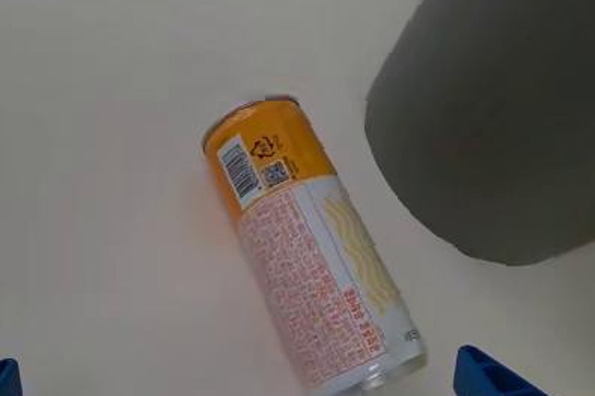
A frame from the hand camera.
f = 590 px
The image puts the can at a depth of twenty-four centimetres.
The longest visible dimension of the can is thirteen centimetres.
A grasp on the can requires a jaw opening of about five centimetres.
